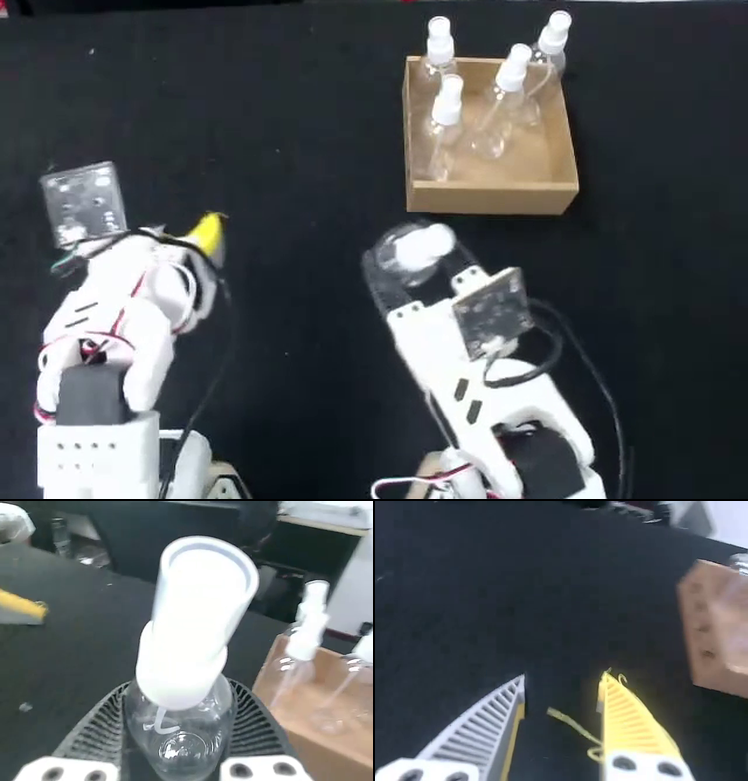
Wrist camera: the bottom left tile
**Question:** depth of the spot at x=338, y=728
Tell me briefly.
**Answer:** Along the camera's viewing axis, the spot at x=338, y=728 is 12.3 in out.

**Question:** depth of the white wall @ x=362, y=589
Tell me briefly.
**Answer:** Along the camera's viewing axis, the white wall @ x=362, y=589 is 66.7 in out.

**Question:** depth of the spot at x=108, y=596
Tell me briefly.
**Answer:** Along the camera's viewing axis, the spot at x=108, y=596 is 20.5 in out.

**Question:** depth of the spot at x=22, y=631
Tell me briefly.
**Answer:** Along the camera's viewing axis, the spot at x=22, y=631 is 16.5 in out.

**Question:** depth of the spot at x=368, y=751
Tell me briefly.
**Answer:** Along the camera's viewing axis, the spot at x=368, y=751 is 11.3 in out.

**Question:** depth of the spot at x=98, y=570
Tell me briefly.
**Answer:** Along the camera's viewing axis, the spot at x=98, y=570 is 24.2 in out.

